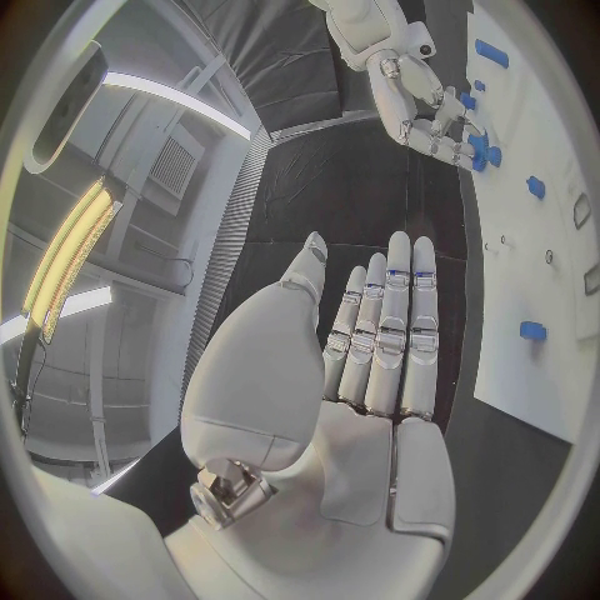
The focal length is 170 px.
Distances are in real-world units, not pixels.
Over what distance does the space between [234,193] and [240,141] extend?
2.448 feet

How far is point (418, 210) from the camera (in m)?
0.58

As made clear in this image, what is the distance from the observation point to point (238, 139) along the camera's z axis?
1650mm

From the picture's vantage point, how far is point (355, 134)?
803 millimetres

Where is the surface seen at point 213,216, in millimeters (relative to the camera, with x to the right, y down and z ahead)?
(-936, -720, 1551)

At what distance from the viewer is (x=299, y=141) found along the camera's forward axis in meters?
1.05

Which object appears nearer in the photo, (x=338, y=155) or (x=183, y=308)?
(x=338, y=155)

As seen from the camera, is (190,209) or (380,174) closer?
(380,174)

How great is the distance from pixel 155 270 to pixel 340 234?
209.8 cm

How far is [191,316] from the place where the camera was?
143.3cm

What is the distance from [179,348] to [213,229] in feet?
3.41

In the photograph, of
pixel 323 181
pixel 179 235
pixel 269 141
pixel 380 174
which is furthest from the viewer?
pixel 179 235

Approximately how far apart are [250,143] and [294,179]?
1.00 meters

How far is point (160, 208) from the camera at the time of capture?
1.46 metres

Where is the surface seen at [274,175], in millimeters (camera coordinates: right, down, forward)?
(-208, -758, 1122)

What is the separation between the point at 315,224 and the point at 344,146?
455 millimetres

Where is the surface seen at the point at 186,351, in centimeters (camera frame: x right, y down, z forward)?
(-112.6, 38.6, 140.5)

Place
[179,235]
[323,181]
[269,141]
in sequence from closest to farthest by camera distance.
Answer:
[323,181]
[269,141]
[179,235]

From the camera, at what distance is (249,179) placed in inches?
51.66

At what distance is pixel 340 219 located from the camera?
778mm

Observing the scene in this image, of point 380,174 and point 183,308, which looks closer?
point 380,174

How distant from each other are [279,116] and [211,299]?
131.5 centimetres

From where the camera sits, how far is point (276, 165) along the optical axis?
113.3cm
